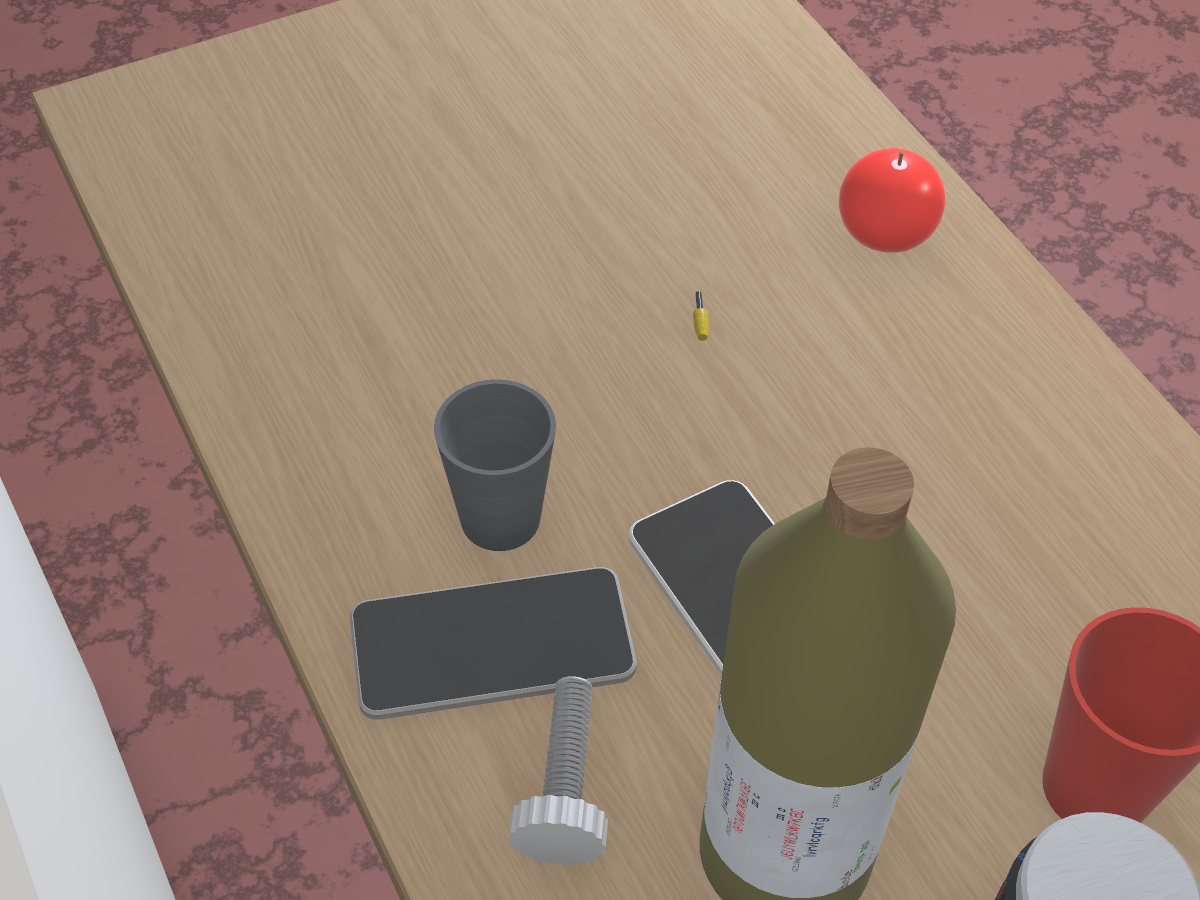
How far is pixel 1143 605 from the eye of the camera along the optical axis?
0.95m

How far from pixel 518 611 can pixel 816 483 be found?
19.7 centimetres

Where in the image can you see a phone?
(489,642)

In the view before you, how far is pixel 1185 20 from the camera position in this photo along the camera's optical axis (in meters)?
2.47

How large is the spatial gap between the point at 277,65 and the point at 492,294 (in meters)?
0.28

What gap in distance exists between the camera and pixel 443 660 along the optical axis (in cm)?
90.9

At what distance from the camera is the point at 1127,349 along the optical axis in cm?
207.8

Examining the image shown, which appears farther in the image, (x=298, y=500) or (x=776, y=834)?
(x=298, y=500)

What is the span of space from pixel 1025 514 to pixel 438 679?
1.162ft

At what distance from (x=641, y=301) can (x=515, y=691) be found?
298 millimetres

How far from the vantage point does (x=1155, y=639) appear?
2.700 feet

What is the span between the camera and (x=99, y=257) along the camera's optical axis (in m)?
2.15

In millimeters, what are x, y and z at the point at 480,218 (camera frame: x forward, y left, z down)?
(1126, 80, -154)

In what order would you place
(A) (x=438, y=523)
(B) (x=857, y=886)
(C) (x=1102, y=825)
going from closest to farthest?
(C) (x=1102, y=825)
(B) (x=857, y=886)
(A) (x=438, y=523)

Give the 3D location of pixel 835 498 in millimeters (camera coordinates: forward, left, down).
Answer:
(606, -85, 17)

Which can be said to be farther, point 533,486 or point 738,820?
point 533,486

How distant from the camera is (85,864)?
68.9 centimetres

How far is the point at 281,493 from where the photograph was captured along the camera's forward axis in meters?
0.99
